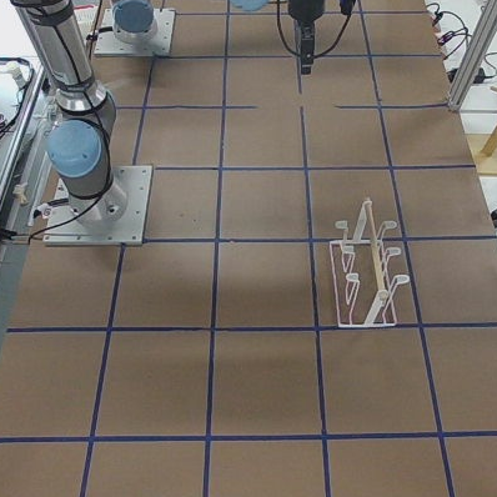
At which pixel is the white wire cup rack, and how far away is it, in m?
(365, 286), 1.111 m
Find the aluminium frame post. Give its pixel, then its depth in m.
(491, 21), 1.154 m
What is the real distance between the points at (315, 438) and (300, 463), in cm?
5.8
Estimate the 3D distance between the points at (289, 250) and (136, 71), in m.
0.834
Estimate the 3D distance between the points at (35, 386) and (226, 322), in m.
0.438
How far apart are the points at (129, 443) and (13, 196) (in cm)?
173.6
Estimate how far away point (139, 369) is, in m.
1.020
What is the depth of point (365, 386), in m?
0.997
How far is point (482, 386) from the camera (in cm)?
99.1
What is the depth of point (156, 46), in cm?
154.3
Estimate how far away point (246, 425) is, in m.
0.957
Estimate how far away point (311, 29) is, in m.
0.920
